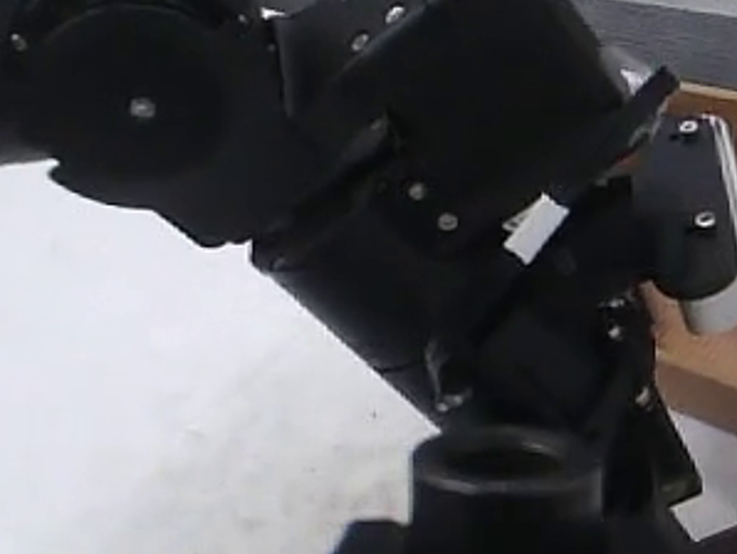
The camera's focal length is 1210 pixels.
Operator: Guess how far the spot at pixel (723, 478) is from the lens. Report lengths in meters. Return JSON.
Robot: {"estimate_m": 0.475}
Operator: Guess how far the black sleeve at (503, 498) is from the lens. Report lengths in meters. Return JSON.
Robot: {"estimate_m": 0.107}
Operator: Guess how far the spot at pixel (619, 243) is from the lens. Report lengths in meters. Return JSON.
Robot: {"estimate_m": 0.326}
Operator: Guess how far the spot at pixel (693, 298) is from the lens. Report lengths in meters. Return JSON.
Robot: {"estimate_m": 0.318}
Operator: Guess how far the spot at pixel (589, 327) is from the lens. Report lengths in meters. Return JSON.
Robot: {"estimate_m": 0.343}
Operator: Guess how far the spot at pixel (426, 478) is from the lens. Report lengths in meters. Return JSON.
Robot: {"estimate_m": 0.111}
